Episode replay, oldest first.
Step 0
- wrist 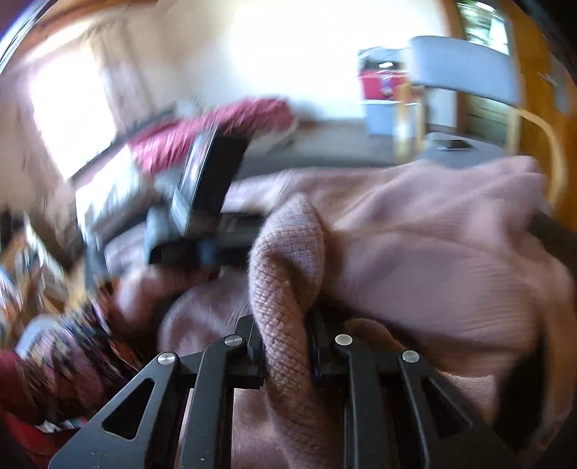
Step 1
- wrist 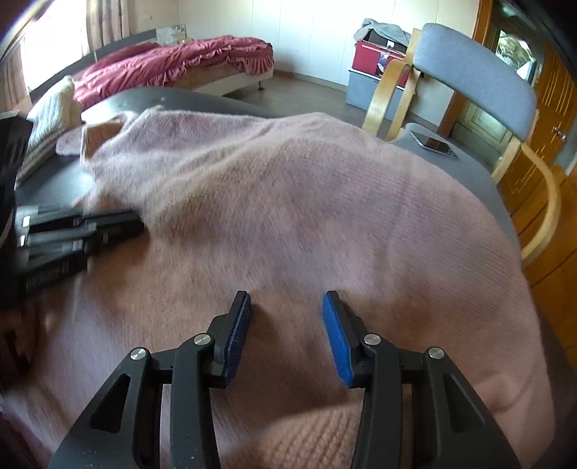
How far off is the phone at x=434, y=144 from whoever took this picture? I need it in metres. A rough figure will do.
About 0.5 m
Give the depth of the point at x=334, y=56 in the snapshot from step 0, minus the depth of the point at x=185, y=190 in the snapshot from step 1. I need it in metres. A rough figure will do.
1.6 m
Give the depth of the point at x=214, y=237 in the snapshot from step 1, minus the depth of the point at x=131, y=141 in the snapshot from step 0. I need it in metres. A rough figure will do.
-1.9 m
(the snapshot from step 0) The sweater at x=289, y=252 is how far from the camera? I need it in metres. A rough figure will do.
About 0.1 m
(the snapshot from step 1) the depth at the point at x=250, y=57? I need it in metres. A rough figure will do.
About 1.2 m
